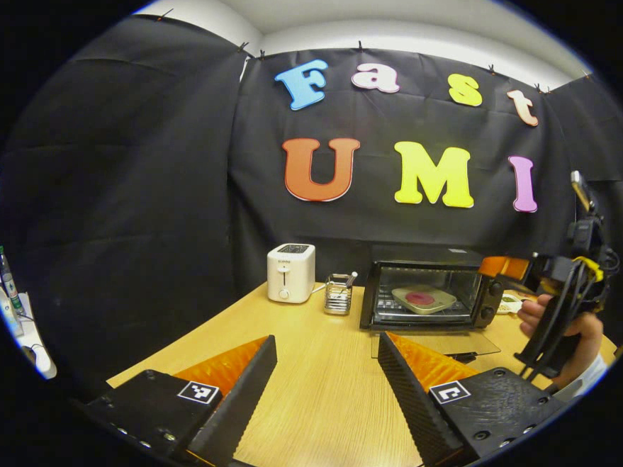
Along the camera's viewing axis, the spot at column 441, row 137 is 74.3 centimeters out.
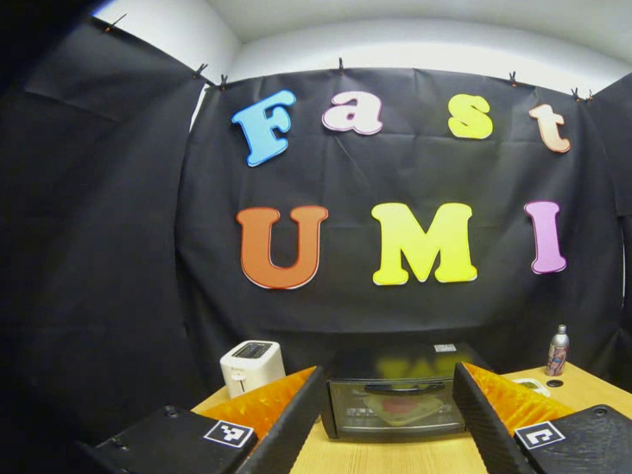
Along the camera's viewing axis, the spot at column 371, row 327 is 76.3 centimeters out.
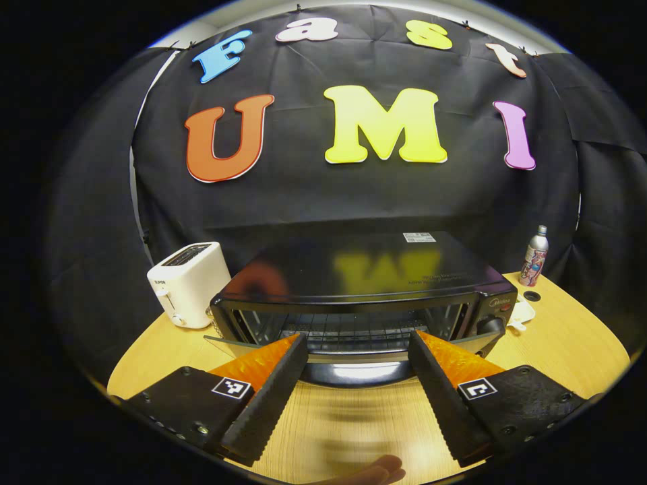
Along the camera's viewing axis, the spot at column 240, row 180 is 52.8 centimeters out.
